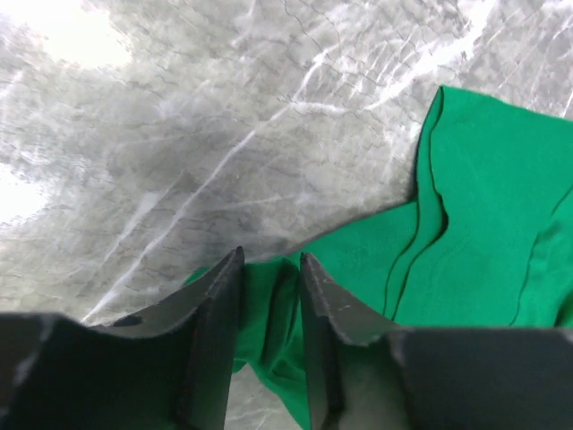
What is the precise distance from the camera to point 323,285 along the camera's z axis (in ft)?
0.339

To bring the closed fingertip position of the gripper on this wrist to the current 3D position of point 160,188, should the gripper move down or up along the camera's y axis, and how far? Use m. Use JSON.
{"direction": "up", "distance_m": 0.029}

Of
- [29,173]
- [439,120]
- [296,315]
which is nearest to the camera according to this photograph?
[29,173]

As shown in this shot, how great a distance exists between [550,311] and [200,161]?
1.043 feet

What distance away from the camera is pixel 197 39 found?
13.3cm

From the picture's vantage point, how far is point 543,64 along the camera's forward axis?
0.724ft

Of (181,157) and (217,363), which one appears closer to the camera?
(217,363)

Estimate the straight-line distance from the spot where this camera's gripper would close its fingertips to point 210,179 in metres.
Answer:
0.043

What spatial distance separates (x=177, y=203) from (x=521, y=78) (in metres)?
0.220

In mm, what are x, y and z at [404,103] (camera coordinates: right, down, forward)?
(63, -60, 183)

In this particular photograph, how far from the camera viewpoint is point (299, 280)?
160 millimetres

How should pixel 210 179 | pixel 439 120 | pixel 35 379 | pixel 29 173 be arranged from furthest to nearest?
pixel 439 120 → pixel 210 179 → pixel 29 173 → pixel 35 379

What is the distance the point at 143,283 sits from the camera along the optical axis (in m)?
0.153

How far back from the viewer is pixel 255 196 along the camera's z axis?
0.535ft

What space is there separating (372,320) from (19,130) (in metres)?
0.129

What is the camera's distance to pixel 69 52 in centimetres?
11.8

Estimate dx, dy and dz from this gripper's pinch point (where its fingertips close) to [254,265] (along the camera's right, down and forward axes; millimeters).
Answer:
(-9, 5, 18)

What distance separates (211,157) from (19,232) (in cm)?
7.6

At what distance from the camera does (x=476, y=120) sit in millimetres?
204

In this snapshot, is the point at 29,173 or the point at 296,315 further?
the point at 296,315

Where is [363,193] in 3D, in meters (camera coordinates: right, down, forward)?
(0.042, -0.013, 0.189)

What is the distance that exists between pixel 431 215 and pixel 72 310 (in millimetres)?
190

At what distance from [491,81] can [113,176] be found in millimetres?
212

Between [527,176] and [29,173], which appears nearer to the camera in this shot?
[29,173]

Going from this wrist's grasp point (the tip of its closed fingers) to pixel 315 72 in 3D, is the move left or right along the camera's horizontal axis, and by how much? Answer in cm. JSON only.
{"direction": "right", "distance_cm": 2.0}

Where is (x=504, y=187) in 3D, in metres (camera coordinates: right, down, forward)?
(0.145, -0.020, 0.229)

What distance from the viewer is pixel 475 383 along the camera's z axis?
1.19 inches
